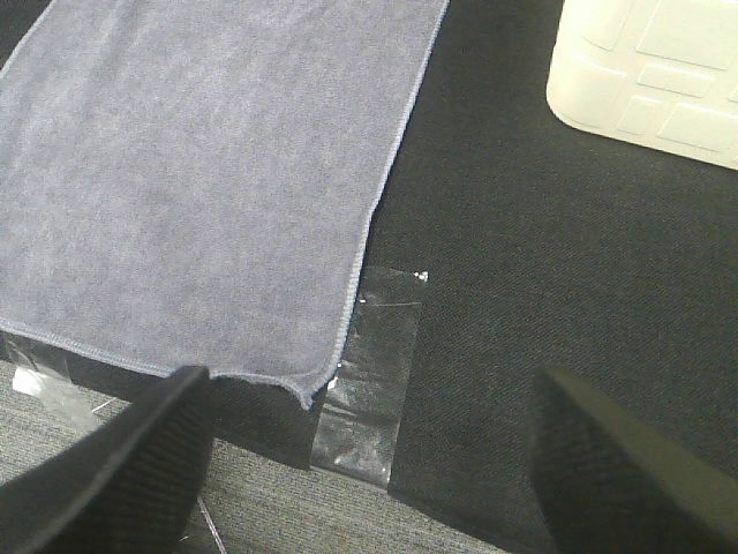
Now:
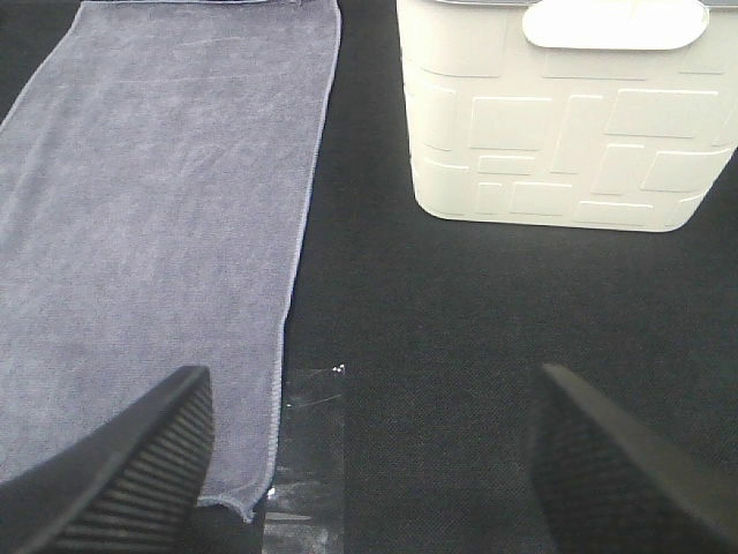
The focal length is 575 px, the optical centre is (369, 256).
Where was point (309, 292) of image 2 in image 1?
[404, 184]
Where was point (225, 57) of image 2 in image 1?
out of view
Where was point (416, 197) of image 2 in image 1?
[548, 96]
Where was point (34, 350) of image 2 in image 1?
[120, 188]
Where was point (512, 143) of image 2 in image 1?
[692, 55]
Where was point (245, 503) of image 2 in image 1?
[305, 390]
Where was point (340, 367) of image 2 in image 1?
[423, 274]
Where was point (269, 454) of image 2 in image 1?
[336, 346]
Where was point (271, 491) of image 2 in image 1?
[332, 383]
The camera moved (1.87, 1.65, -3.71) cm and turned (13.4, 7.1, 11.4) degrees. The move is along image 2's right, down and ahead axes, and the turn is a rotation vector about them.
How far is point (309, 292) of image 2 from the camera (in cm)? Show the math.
In image 1: (404, 184)
Lens distortion: small
With the camera's turn undone = (404, 184) rotated by (-13.4, -7.1, -11.4) degrees = (331, 320)
Parallax in y = 320 − 292 = 28 px
Pixels from centre = 320 − 256 = 64 px
Depth = (focal length × move down − pixels from centre × move ahead) ÷ parallax = (575 × 1.65 − 64 × (-3.71)) ÷ 28 = (948.75 − (-237.44)) ÷ 28 = 1186.19 ÷ 28 = 42.4 cm
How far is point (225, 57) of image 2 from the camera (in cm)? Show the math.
In image 1: out of view, so can't triangulate
Depth by eye ≈ 62.4 cm
